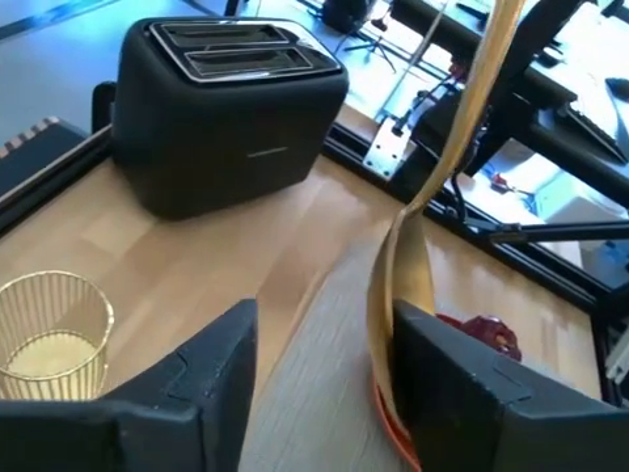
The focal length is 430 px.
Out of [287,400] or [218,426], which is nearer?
[218,426]

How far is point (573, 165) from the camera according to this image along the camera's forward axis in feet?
3.133

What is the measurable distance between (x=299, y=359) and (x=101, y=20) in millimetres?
2377

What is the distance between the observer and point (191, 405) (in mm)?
56

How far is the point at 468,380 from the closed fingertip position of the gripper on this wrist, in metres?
0.048

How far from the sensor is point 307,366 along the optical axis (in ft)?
1.450

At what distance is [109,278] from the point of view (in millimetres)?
409

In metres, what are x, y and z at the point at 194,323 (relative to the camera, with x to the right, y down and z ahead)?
(-0.122, 0.088, 0.419)

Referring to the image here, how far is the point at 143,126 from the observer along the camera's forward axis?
40.4cm

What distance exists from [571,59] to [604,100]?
0.634ft

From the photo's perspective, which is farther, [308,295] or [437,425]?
[308,295]

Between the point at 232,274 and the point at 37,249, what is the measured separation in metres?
0.198

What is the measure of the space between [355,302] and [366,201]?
188 millimetres

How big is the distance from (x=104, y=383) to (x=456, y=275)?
0.482 m

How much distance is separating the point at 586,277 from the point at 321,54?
0.568 metres

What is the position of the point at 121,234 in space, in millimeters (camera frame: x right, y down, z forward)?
(-210, -2, 444)

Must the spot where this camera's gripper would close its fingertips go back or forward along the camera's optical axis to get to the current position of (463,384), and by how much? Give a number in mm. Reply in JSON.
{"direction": "back", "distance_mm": 40}

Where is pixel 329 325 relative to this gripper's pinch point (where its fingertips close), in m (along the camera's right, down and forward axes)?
(0.015, 0.082, 0.376)

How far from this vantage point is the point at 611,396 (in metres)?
0.606

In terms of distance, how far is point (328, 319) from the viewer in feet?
1.607

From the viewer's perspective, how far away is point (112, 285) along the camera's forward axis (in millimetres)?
406

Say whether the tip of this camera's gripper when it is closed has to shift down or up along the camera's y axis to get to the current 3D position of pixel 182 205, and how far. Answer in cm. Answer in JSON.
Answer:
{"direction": "up", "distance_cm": 5.3}

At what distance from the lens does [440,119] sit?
60.7 cm

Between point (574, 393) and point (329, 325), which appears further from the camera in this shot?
point (329, 325)

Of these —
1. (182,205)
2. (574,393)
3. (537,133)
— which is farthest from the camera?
(537,133)

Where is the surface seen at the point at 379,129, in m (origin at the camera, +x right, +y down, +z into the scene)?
(0.114, -0.191, 0.771)

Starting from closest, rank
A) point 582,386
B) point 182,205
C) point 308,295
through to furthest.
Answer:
point 182,205
point 308,295
point 582,386
